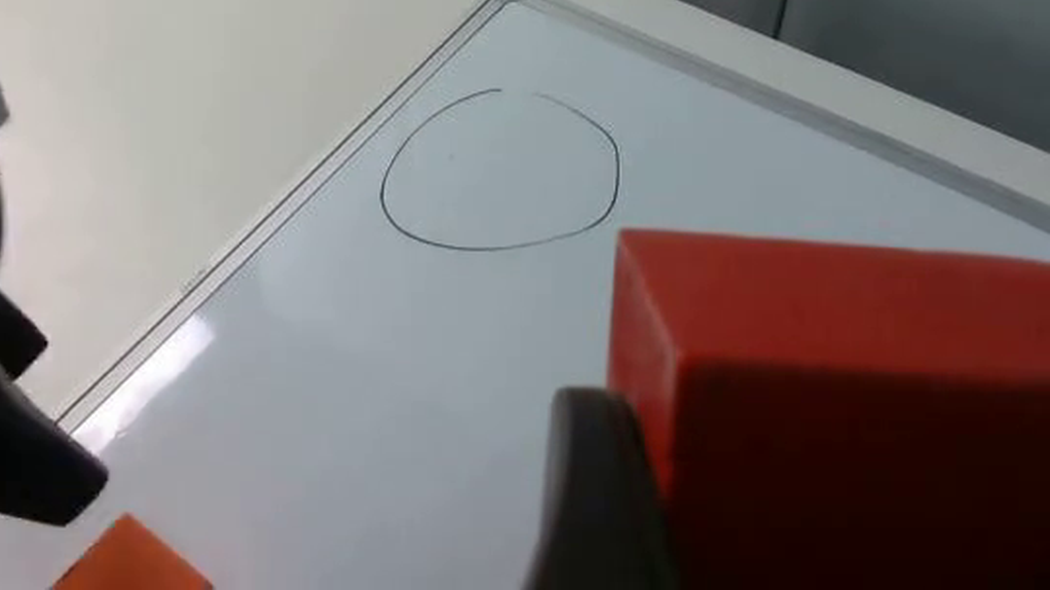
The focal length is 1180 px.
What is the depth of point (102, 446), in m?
0.568
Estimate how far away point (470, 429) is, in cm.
56.5
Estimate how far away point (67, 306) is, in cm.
62.8
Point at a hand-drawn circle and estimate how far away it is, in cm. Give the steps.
Pixel: (497, 168)
Edges: (388, 169), (618, 169)
Span in pixels = 618 - 388 = 230 px
Real span ≈ 13.0 cm
Distance = focal length * real span / span in pixels = 1180 * 13.0 / 230 = 66.7 cm
